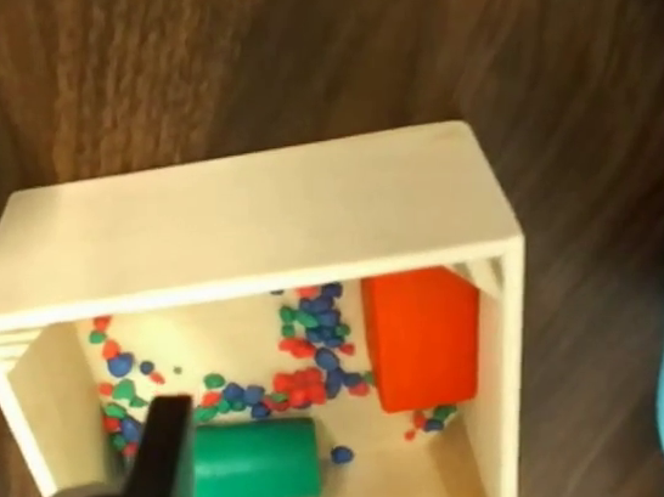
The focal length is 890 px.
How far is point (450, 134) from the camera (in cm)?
24.2
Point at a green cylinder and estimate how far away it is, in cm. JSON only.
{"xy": [252, 458], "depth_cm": 29.5}
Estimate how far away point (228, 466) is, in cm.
29.5
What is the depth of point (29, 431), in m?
0.229
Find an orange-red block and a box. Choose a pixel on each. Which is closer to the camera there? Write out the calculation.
Orange-red block: at (420, 303), depth ≈ 24.8 cm
Box: at (150, 266), depth ≈ 21.5 cm
Compare the depths: 21.5 < 24.8
Closer to the camera: box
